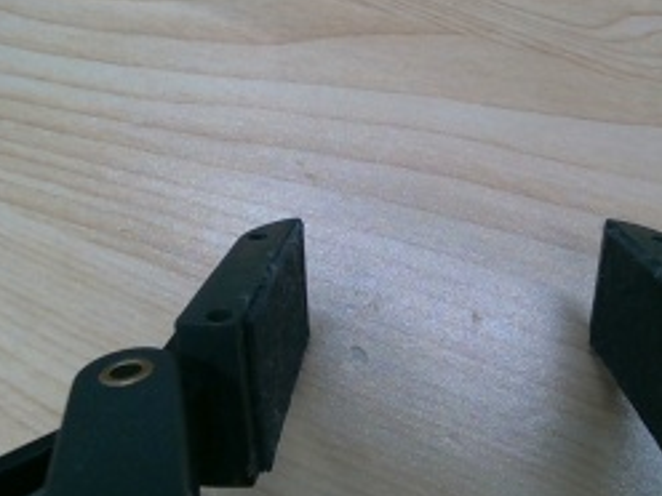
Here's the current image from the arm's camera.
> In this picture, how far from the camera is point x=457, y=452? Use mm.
96 mm.
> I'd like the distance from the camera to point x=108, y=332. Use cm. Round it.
Around 11 cm.
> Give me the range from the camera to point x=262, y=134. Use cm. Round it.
That's 13 cm.
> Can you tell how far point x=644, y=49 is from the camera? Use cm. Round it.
13 cm or so.
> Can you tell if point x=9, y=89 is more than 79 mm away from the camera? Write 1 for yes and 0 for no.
1
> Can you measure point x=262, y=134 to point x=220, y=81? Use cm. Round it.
Approximately 2 cm.
